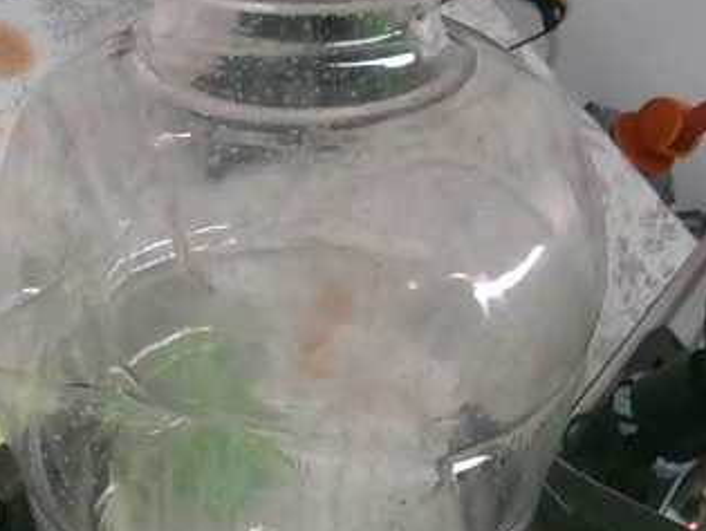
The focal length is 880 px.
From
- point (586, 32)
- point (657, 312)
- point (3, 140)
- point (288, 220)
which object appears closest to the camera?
point (288, 220)

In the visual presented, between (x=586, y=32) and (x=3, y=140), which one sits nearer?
(x=3, y=140)

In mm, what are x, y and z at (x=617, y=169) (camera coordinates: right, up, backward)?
(225, 82, -781)

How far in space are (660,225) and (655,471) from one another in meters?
0.260

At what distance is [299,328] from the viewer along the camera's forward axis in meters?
0.074

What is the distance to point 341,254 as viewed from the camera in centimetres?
7.5

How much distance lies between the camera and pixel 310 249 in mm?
75

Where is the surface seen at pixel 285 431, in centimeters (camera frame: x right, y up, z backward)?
(-0.6, -1.4, -7.4)

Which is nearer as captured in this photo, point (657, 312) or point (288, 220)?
point (288, 220)

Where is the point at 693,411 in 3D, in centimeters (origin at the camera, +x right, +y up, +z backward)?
(20.5, -8.9, -54.6)

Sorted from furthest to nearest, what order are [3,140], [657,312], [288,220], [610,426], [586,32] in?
[586,32] > [657,312] > [610,426] > [3,140] > [288,220]

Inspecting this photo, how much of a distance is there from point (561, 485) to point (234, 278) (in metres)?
0.052

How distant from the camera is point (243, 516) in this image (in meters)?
0.075

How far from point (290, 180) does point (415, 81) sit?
0.013m

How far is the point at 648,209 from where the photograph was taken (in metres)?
0.776

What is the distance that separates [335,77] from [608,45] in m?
0.827

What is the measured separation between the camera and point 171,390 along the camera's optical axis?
2.91 inches

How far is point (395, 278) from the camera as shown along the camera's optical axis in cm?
7.6

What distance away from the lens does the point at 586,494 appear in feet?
0.332

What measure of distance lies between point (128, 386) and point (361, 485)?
22 millimetres

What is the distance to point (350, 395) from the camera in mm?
75

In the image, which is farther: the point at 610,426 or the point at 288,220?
the point at 610,426

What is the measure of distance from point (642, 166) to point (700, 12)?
0.150m
